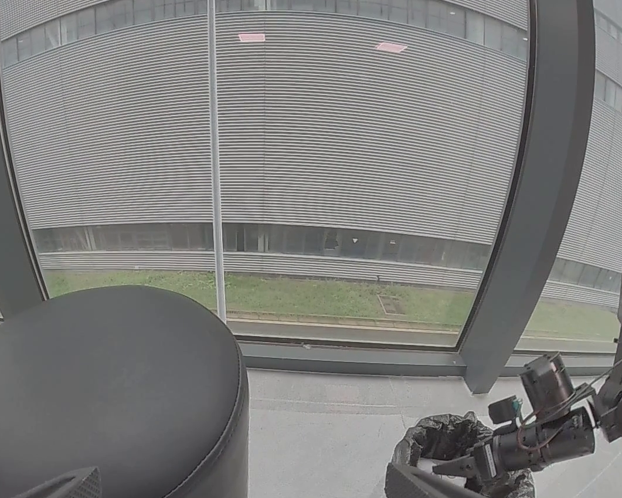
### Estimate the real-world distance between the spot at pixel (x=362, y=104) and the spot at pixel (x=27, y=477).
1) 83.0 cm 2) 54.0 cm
1

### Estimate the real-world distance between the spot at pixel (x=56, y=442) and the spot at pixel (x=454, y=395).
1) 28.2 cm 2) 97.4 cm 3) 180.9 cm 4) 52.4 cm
2

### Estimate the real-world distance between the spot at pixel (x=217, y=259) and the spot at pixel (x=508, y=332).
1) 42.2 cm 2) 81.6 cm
2

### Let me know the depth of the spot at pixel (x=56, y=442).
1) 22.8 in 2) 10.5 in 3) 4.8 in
3

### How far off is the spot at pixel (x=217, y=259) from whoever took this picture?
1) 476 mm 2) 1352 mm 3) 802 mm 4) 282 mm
3

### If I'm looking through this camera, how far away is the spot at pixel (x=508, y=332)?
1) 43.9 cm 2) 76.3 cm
2

